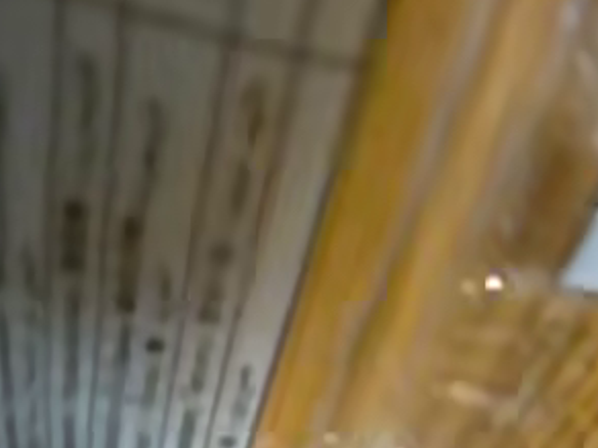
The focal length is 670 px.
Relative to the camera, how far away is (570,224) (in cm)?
4.1

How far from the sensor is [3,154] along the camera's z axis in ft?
0.130

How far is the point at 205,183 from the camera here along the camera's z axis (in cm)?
3.9

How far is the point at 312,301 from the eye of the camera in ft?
0.142

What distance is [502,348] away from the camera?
1.82 inches

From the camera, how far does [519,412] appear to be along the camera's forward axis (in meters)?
0.050

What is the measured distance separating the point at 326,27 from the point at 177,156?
0.036ft

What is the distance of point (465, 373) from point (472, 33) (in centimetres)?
2.4

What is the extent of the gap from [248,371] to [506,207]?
0.067 feet

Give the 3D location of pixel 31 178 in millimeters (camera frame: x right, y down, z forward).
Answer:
(-17, -3, 40)

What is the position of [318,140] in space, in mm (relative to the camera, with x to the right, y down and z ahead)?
(1, -5, 38)

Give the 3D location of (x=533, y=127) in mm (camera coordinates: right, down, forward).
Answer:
(13, -5, 38)

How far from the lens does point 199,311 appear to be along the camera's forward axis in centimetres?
4.4

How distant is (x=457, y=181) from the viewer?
0.129 ft

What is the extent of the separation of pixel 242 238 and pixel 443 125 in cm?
1.3

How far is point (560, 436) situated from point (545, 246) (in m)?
0.019

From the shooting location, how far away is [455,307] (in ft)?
0.144
